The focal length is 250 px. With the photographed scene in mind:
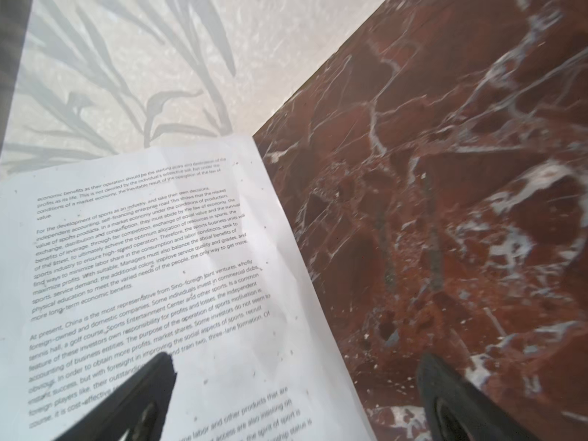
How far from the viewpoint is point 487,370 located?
0.589 ft

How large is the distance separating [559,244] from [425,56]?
0.756ft

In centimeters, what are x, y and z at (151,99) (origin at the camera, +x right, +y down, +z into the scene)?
(-27.2, -21.5, 47.4)

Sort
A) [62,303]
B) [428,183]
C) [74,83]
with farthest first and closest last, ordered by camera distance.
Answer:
[74,83] > [428,183] > [62,303]

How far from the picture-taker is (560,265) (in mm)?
171

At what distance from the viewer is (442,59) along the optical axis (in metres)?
0.277

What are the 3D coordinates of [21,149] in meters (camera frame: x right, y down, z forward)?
(-0.571, -0.139, 0.518)

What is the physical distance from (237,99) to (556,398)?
0.544m

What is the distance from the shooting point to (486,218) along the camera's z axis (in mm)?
207

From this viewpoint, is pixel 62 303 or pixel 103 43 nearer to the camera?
pixel 62 303

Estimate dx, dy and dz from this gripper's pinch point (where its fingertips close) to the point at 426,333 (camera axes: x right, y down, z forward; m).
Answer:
(0.114, 0.039, 0.118)

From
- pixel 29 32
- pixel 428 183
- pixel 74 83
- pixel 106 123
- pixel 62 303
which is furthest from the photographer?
pixel 106 123

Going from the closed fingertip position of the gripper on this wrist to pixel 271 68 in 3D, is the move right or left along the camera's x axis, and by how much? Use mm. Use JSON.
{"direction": "left", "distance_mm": 39}

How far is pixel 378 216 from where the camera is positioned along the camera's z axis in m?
0.274

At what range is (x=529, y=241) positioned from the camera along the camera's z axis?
0.608ft

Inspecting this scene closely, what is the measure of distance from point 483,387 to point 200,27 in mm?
532

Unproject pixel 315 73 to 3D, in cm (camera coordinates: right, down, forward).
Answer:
(3.6, -24.0, 43.7)

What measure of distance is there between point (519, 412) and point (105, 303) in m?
0.294

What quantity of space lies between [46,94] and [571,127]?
0.711 metres

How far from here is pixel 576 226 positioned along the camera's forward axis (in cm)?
17.1

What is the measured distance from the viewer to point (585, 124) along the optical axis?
18.4 cm

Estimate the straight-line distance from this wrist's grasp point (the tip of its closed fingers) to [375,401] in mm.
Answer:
179

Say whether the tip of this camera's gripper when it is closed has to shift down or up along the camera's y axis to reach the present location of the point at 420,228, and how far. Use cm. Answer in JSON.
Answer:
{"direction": "up", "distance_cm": 4.4}

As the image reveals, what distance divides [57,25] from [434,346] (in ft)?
2.021

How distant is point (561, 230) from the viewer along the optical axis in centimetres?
17.5

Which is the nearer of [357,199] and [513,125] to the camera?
[513,125]
